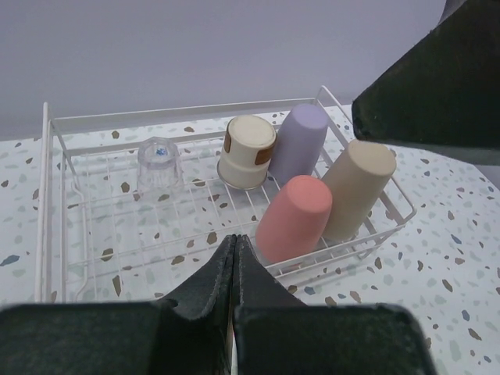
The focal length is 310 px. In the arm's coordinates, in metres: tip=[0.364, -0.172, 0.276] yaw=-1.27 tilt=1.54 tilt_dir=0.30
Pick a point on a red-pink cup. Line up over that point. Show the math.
Red-pink cup: at (292, 224)
Where the gripper would land: (206, 356)
Offset right in the picture ≈ 0.075 m
Offset up in the picture ≈ 0.107 m
Picture right, in the arm's axes = (cos(yaw), sin(yaw)) = (cos(-1.27), sin(-1.27)) = (0.296, -0.955)
Picture up, in the arm's axes = (-sin(yaw), cos(yaw)) = (0.955, 0.296)
Move = offset right × picture right + offset up × picture up = 0.075 × (0.296, -0.955) + 0.107 × (0.955, 0.296) = (0.124, -0.040) m
Target = tip + move = (0.364, -0.172) + (0.124, -0.040) = (0.488, -0.212) m
Distance to move = √(0.124² + (-0.040)²) = 0.130 m
Already lined up (within 0.02 m)? 0.130 ≥ 0.02, so no
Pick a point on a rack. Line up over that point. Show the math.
Rack: at (112, 244)
Where the gripper would land: (206, 356)
Offset right in the picture ≈ -0.139 m
Offset up in the picture ≈ 0.130 m
Picture right, in the arm's axes = (cos(yaw), sin(yaw)) = (cos(-1.27), sin(-1.27)) = (0.296, -0.955)
Picture up, in the arm's axes = (-sin(yaw), cos(yaw)) = (0.955, 0.296)
Move = offset right × picture right + offset up × picture up = -0.139 × (0.296, -0.955) + 0.130 × (0.955, 0.296) = (0.083, 0.171) m
Target = tip + move = (0.364, -0.172) + (0.083, 0.171) = (0.447, -0.001) m
Distance to move = √(0.083² + 0.171²) = 0.190 m
Already lined up (within 0.02 m)? 0.190 ≥ 0.02, so no
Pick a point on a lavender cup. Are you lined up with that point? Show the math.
Lavender cup: at (302, 130)
Where the gripper would land: (206, 356)
Offset right in the picture ≈ 0.095 m
Offset up in the picture ≈ 0.243 m
Picture right, in the arm's axes = (cos(yaw), sin(yaw)) = (cos(-1.27), sin(-1.27)) = (0.296, -0.955)
Picture up, in the arm's axes = (-sin(yaw), cos(yaw)) = (0.955, 0.296)
Move = offset right × picture right + offset up × picture up = 0.095 × (0.296, -0.955) + 0.243 × (0.955, 0.296) = (0.260, -0.019) m
Target = tip + move = (0.364, -0.172) + (0.260, -0.019) = (0.624, -0.191) m
Distance to move = √(0.260² + (-0.019)²) = 0.261 m
Lined up (within 0.02 m)? 0.261 ≥ 0.02, so no
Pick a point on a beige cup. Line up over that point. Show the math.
Beige cup: at (358, 176)
Where the gripper would land: (206, 356)
Offset right in the picture ≈ 0.146 m
Offset up in the picture ≈ 0.156 m
Picture right, in the arm's axes = (cos(yaw), sin(yaw)) = (cos(-1.27), sin(-1.27)) = (0.296, -0.955)
Picture up, in the arm's axes = (-sin(yaw), cos(yaw)) = (0.955, 0.296)
Move = offset right × picture right + offset up × picture up = 0.146 × (0.296, -0.955) + 0.156 × (0.955, 0.296) = (0.192, -0.093) m
Target = tip + move = (0.364, -0.172) + (0.192, -0.093) = (0.556, -0.265) m
Distance to move = √(0.192² + (-0.093)²) = 0.213 m
Already lined up (within 0.02 m)? 0.213 ≥ 0.02, so no
